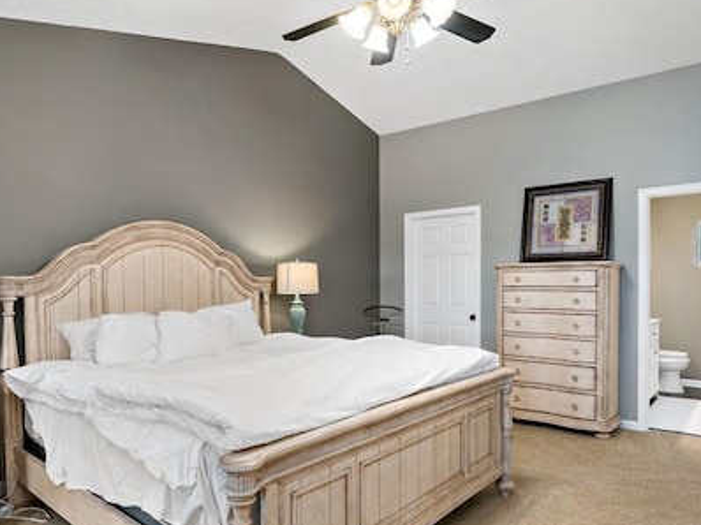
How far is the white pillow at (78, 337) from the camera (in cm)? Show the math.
Edge pixels: (87, 318), (87, 361)
Real size ~ 26.3 cm
Apparent size = 361 - 318 = 43 px
Focal length ~ 530 px
Distance from the camera = focal length * real size / apparent size = 530 * 26.3 / 43 = 324.2 cm
